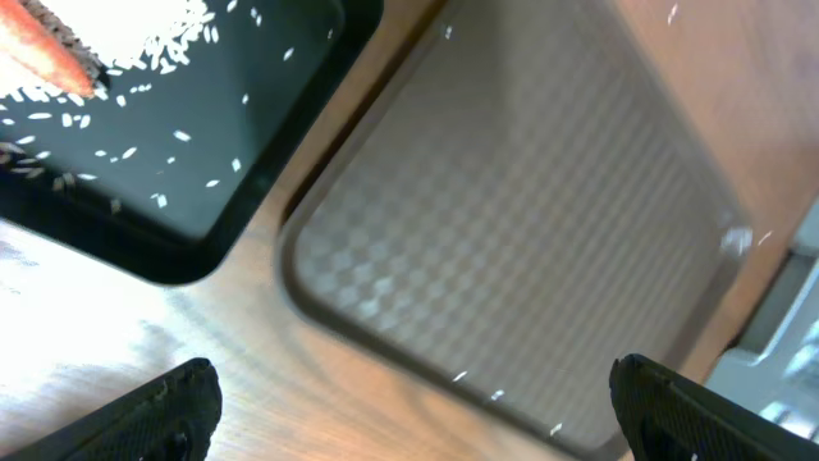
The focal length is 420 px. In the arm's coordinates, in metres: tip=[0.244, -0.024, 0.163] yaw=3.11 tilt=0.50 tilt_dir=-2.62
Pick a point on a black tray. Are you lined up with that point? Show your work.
Black tray: pixel (166, 242)
Where the gripper would land: (291, 235)
Error right in the picture ≈ -0.065 m
Error up in the picture ≈ 0.001 m
Picture right, in the arm's axes = (cos(yaw), sin(yaw)) = (cos(3.11), sin(3.11)) = (-1.000, 0.032)
Picture up, in the arm's axes = (-sin(yaw), cos(yaw)) = (-0.032, -1.000)
Move = error right × picture right + error up × picture up = -0.065 × (-1.000, 0.032) + 0.001 × (-0.032, -1.000) = (0.065, -0.003) m
Target = tip + move = (0.244, -0.024) + (0.065, -0.003) = (0.309, -0.027) m
Distance to move = √(0.065² + (-0.003)²) = 0.065 m
Lined up (within 0.02 m)? 0.065 ≥ 0.02, so no
